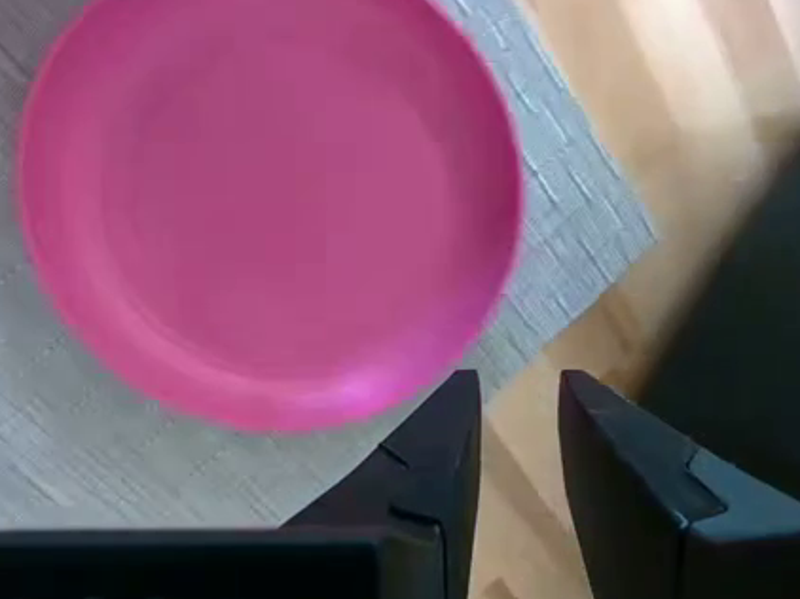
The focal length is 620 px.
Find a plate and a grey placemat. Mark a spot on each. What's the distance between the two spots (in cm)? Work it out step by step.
Plate: at (273, 181), depth ≈ 26.6 cm
Grey placemat: at (19, 444), depth ≈ 25.4 cm
Offset in the image plane ≈ 15.2 cm
Depth offset = 26.6 − 25.4 = 1.2 cm
Distance = √(offset in the image plane² + depth offset²) = √(15.2² + 1.2²) = 15.2 cm
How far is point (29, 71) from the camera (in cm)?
23.7
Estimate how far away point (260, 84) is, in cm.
25.9
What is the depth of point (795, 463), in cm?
23.7
